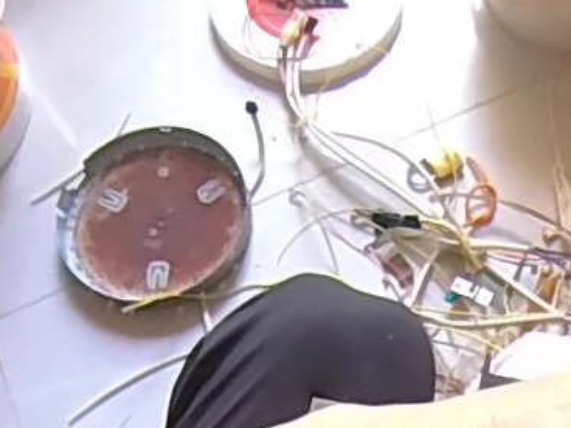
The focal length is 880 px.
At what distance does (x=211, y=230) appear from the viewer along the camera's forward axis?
37.38 inches

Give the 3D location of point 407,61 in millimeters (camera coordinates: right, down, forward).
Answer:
(139, -172, 998)

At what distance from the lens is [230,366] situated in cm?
44.8

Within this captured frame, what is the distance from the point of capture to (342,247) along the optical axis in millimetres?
908

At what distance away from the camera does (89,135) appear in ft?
3.375

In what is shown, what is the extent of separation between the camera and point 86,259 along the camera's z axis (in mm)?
948

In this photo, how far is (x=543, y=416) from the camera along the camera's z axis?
0.844ft

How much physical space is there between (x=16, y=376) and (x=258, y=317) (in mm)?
523

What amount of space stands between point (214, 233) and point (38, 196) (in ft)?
0.645

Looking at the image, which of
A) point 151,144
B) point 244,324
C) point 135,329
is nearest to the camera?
point 244,324

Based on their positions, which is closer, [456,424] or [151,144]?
[456,424]

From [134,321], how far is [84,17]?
41.2 cm

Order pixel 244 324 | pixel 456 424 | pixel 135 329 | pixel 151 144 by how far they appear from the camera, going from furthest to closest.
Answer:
pixel 151 144 → pixel 135 329 → pixel 244 324 → pixel 456 424

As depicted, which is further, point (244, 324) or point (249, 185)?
point (249, 185)

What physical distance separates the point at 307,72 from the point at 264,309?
563 millimetres

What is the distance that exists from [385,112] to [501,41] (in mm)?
174

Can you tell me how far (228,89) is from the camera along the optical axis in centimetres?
99.8

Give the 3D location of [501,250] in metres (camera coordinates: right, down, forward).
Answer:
(0.217, 0.036, 0.865)

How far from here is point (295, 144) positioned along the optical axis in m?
0.968

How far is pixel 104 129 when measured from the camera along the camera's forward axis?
103.2 cm

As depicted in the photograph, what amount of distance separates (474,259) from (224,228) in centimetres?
26.7

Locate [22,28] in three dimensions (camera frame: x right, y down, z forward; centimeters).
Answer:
(-30.1, -21.3, 107.2)
